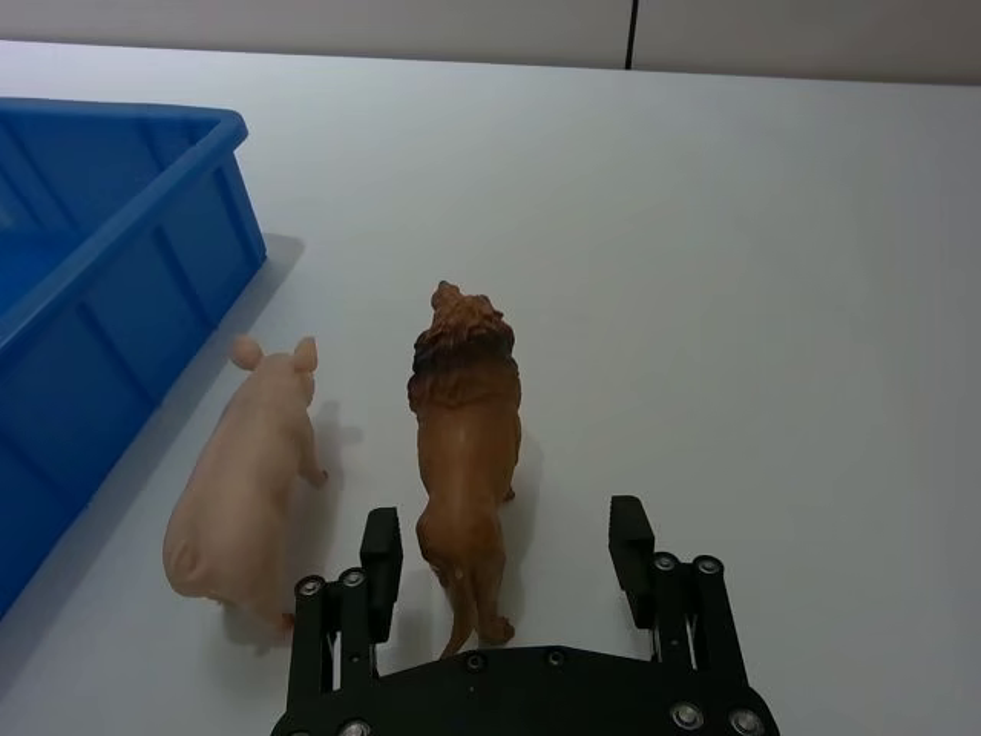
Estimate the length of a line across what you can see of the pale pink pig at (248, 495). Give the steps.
Physical size ≈ 7.8 cm
Endpoints: (221, 603), (285, 354)
Size in the image = √((285 - 221)² + (603 - 354)²) = 257 px
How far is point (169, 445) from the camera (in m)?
0.231
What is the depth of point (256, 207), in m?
0.348
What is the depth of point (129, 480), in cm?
22.0
